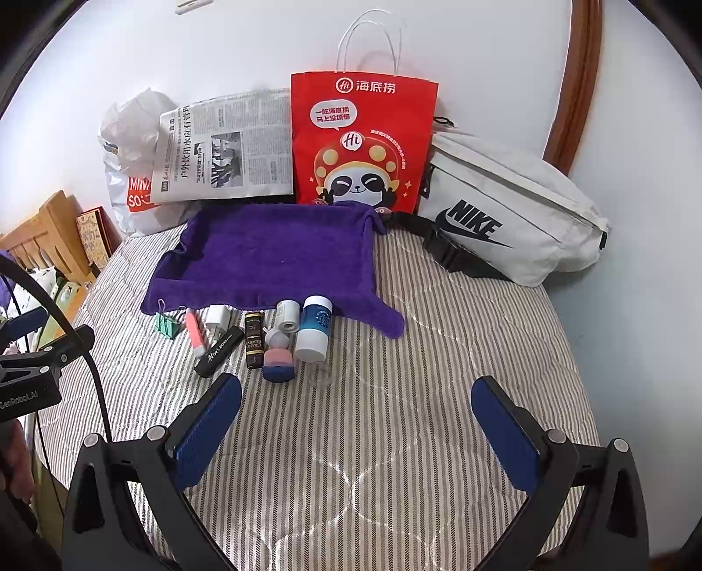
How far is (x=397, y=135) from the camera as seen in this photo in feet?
1.240

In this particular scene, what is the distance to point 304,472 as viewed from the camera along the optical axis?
22.4 cm

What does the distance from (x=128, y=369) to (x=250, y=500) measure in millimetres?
250

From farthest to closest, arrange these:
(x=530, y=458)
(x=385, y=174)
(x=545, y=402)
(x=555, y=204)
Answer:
1. (x=385, y=174)
2. (x=555, y=204)
3. (x=545, y=402)
4. (x=530, y=458)

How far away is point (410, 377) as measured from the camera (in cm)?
30.0

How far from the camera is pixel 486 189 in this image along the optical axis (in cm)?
36.5

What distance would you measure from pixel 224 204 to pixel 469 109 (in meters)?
0.535

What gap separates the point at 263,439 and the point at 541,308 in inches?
17.86

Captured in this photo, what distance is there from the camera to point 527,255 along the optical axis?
36.4cm

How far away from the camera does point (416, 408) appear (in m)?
0.277

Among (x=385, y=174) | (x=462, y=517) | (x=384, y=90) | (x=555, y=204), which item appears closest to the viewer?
(x=462, y=517)

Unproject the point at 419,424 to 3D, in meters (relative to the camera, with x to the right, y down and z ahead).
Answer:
(0.067, 0.135, 0.264)

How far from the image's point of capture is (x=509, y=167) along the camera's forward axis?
33.0 cm

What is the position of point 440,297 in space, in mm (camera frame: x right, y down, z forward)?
(123, -2, 385)

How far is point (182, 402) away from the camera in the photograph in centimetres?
25.6

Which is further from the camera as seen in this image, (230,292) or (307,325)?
(230,292)

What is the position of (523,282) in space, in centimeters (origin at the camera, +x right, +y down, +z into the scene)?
(29.1, -2.9, 40.7)

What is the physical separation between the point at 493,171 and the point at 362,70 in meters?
0.302

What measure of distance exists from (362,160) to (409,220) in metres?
0.139

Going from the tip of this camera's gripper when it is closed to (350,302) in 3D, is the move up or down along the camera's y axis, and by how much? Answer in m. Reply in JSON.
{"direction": "up", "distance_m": 0.032}

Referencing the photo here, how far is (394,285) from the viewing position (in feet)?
1.298

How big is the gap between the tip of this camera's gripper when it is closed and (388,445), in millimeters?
168

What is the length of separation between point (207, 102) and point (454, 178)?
1.489ft

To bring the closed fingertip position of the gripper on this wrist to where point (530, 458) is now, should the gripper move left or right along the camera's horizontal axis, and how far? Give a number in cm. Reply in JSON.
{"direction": "right", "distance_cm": 5.1}

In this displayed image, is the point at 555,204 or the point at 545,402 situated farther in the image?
the point at 555,204

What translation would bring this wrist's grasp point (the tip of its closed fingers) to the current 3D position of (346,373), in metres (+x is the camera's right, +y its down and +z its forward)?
(-0.013, 0.048, 0.174)
